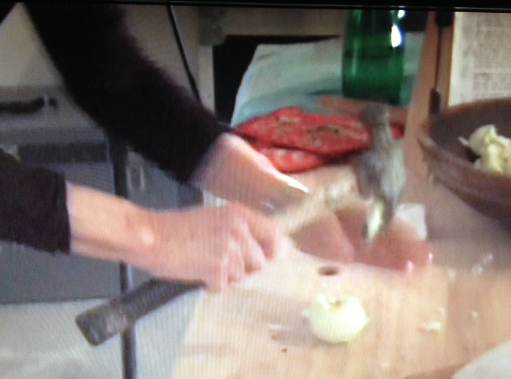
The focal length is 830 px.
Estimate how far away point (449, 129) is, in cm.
94.1
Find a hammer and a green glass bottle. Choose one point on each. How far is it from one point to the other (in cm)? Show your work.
Hammer: pixel (315, 205), depth ≈ 91.9 cm
Green glass bottle: pixel (373, 56), depth ≈ 90.1 cm
Gap across the image ≈ 17.5 cm
Depth gap = 91.9 − 90.1 = 1.8 cm
Straight-line distance = √(gap across the image² + depth gap²) = √(17.5² + 1.8²) = 17.6 cm
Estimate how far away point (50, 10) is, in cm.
85.6
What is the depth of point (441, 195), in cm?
94.5
